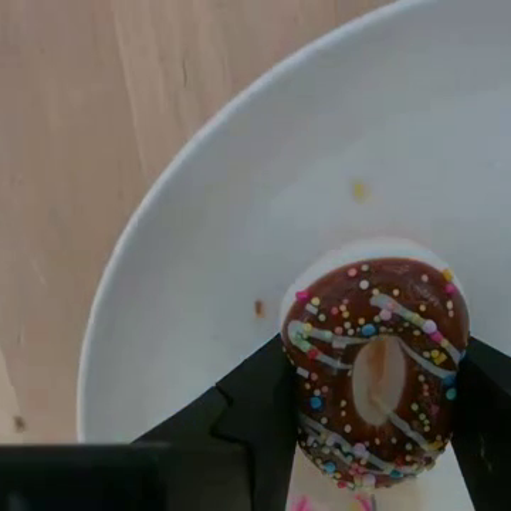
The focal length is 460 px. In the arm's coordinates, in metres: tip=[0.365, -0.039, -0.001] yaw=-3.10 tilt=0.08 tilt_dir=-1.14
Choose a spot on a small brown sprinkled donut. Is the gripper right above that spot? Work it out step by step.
Small brown sprinkled donut: pixel (376, 371)
Going straight down, the gripper lands at: (363, 340)
Error right in the image ≈ 0.001 m
Error up in the image ≈ 0.005 m, after correcting for the viewing angle (in raw pixels, the point is below the landing spot)
Image right, in the arm's axes = (cos(yaw), sin(yaw)) = (cos(-3.10), sin(-3.10)) = (-0.999, -0.042)
Image up, in the arm's axes = (-sin(yaw), cos(yaw)) = (0.042, -0.999)
Move = error right × image right + error up × image up = 0.001 × (-0.999, -0.042) + 0.005 × (0.042, -0.999) = (-0.001, -0.005) m
Target = tip + move = (0.365, -0.039) + (-0.001, -0.005) = (0.364, -0.044) m
Length of the move = √((-0.001)² + (-0.005)²) = 0.005 m
Lined up (within 0.02 m)? 0.005 < 0.02, so yes
